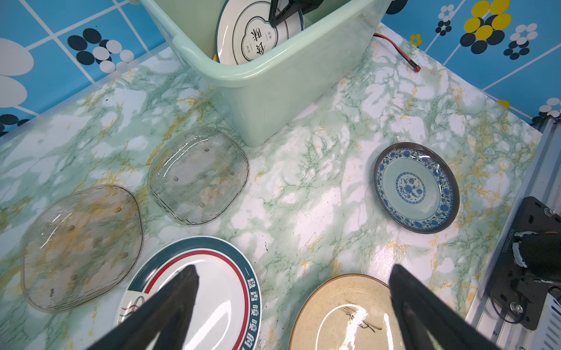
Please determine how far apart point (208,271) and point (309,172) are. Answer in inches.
Approximately 8.5in.
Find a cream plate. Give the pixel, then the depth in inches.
(343,316), 10.9in
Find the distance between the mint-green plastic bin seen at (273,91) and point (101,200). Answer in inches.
Approximately 12.4in.
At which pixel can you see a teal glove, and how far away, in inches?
Not visible.
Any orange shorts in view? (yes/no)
No.
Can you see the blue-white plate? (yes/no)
Yes.
